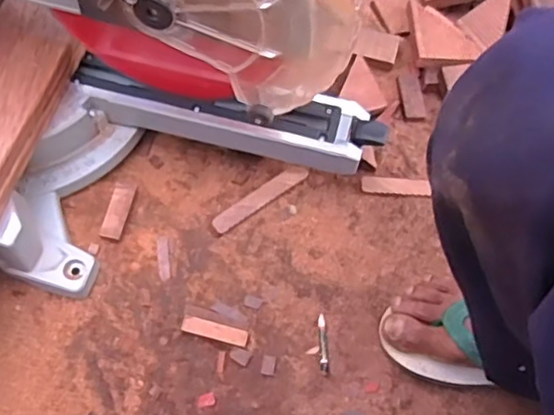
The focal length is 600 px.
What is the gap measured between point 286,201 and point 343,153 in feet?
0.317

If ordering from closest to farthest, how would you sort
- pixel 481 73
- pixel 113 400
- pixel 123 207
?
pixel 481 73 < pixel 113 400 < pixel 123 207

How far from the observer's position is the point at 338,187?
27.13 inches

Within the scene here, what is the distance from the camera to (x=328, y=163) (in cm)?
61.2

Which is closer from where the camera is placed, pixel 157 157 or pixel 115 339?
pixel 115 339

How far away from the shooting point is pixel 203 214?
647mm

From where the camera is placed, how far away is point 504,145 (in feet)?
0.765

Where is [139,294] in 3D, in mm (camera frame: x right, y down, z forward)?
(-138, 87, 601)

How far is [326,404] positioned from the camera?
1.904 feet

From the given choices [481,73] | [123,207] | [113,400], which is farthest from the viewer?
[123,207]

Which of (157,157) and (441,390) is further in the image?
(157,157)

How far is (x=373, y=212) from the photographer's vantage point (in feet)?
2.210

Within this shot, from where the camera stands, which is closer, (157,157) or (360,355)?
(360,355)

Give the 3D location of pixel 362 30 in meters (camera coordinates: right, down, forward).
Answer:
(0.106, -0.220, 0.754)

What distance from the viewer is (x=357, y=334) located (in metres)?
0.613

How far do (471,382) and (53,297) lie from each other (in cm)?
41.2

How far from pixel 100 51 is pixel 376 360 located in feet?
1.389

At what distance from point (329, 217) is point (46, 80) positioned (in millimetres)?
323

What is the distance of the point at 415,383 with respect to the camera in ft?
1.950

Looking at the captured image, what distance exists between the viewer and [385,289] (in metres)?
0.634

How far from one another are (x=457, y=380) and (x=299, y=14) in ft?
1.204

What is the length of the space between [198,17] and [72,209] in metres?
0.264

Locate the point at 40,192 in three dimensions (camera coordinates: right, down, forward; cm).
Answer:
(-24.2, -1.5, 60.6)
